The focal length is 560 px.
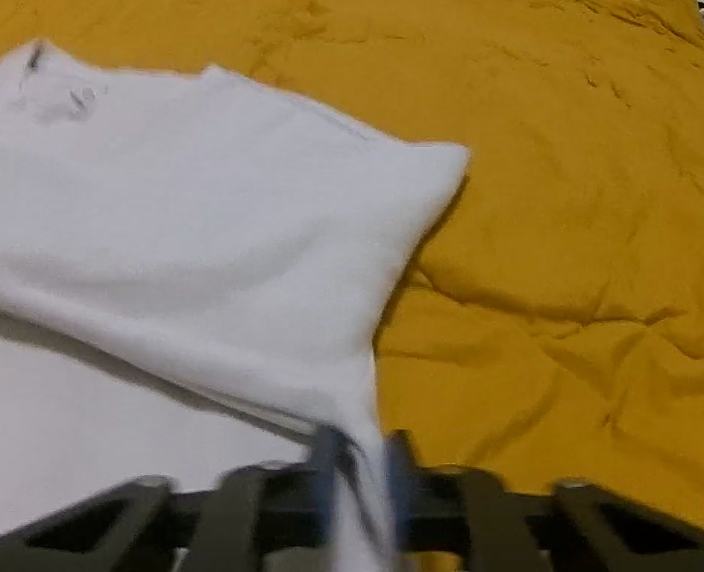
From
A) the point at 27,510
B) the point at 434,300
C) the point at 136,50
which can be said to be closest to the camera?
the point at 27,510

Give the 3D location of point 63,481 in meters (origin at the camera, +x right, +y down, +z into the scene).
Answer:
(-0.093, 0.062, 0.155)

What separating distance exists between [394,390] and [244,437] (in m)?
0.07

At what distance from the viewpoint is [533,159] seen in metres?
0.36

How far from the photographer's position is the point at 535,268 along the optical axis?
0.887 feet

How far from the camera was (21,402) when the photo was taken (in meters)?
0.17

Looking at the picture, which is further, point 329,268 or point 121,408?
point 329,268

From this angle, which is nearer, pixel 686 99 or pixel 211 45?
pixel 211 45

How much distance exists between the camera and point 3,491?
5.80 inches

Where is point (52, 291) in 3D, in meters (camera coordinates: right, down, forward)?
(-0.107, 0.001, 0.179)

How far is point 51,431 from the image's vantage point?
0.546 ft

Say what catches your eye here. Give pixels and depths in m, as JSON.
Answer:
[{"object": "yellow bedspread", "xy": [632, 225], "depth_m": 0.319}]

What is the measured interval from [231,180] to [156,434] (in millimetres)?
146

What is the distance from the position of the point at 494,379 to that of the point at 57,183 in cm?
20.5

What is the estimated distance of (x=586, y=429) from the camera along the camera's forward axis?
0.659 ft

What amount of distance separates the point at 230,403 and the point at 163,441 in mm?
24

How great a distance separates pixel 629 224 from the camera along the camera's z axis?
320 millimetres

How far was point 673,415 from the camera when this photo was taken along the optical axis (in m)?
0.21
